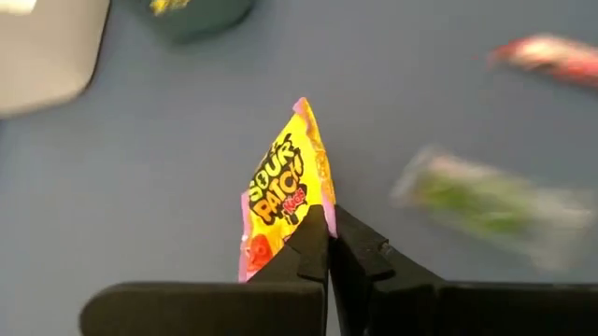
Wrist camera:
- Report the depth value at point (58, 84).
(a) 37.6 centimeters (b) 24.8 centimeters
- b
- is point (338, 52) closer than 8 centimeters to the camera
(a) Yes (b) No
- b
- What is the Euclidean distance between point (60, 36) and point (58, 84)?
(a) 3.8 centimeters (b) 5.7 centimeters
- a
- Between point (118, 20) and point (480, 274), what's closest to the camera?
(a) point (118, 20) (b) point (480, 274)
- b
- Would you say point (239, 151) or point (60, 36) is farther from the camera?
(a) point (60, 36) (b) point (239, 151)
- a
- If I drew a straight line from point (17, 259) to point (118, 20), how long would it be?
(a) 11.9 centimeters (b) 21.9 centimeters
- b
